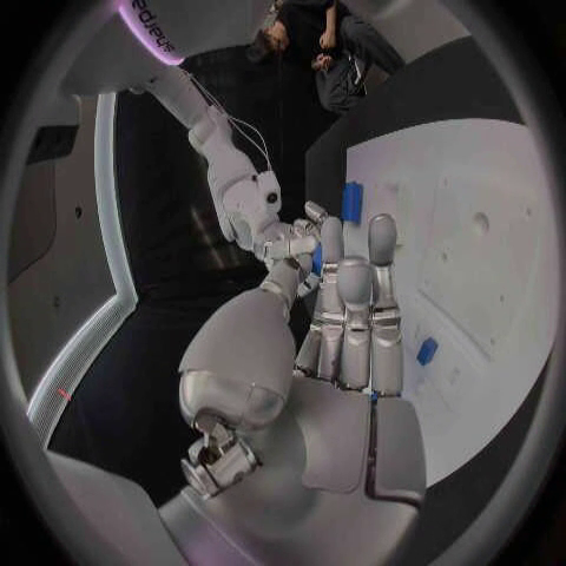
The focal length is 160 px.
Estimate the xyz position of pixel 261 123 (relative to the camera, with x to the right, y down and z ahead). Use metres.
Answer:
(-0.198, -1.037, 1.028)

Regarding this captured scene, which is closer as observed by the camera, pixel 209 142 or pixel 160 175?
pixel 209 142

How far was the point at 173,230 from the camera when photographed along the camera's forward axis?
4.176 feet

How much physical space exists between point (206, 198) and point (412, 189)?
56.94 inches

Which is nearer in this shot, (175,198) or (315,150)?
(315,150)

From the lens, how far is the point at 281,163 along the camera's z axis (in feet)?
3.92

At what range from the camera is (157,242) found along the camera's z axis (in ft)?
4.21

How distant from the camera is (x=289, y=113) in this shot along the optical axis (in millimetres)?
1022

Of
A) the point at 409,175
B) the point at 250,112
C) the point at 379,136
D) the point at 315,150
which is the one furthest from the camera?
the point at 250,112

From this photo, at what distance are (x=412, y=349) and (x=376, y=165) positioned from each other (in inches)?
9.01

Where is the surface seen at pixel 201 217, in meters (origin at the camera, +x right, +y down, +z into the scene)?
(-0.767, -0.477, 1.272)

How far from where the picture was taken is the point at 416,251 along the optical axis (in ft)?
0.51

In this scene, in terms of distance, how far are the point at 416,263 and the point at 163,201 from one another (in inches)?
67.99

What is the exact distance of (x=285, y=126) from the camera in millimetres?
1067

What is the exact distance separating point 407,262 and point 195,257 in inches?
63.89

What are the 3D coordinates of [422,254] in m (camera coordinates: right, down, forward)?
(0.162, -0.027, 0.144)

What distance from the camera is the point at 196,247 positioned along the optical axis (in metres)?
1.38

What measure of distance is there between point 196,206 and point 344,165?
1348 mm

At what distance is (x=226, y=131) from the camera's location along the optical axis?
0.35m

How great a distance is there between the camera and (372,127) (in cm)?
19.7

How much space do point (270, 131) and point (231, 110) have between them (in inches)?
13.88

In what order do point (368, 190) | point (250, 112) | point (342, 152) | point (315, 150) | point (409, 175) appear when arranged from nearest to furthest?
point (409, 175), point (368, 190), point (342, 152), point (315, 150), point (250, 112)

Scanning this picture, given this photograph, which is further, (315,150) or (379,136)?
(315,150)
